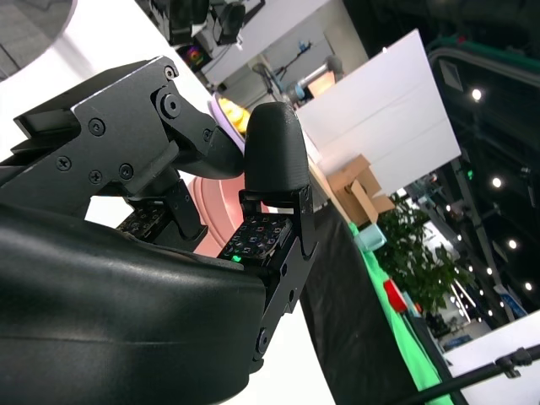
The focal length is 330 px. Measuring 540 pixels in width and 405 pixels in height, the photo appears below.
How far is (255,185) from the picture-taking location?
0.128 meters

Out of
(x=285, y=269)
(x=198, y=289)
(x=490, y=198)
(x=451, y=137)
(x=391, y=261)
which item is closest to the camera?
(x=198, y=289)

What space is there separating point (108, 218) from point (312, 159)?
1.801 metres

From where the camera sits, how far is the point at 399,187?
7.911 feet

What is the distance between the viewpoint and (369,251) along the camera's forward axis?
110.9 centimetres

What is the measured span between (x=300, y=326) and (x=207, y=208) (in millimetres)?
330

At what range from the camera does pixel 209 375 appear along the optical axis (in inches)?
2.98

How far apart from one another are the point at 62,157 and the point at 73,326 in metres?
0.035

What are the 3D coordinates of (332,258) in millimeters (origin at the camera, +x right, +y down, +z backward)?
(191, 172, -1067)

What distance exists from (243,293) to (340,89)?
212.8cm

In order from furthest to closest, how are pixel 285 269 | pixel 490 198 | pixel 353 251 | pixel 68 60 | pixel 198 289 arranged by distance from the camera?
1. pixel 490 198
2. pixel 353 251
3. pixel 68 60
4. pixel 285 269
5. pixel 198 289

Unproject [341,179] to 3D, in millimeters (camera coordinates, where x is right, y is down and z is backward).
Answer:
(445, -165, -2154)

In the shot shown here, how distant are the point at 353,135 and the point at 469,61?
79.91 inches

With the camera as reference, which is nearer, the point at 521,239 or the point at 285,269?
the point at 285,269

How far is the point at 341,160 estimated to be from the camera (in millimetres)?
2246

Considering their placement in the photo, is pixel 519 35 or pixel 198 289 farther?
pixel 519 35

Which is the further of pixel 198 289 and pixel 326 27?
pixel 326 27

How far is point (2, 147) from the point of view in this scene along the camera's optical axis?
0.230 m

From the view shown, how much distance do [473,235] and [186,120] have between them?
5594 mm

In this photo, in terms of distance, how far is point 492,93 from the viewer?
11.424 ft

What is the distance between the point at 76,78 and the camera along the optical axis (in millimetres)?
360

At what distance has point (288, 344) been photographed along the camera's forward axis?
465 millimetres

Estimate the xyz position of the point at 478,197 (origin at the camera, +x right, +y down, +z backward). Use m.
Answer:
(2.998, -0.102, -4.792)
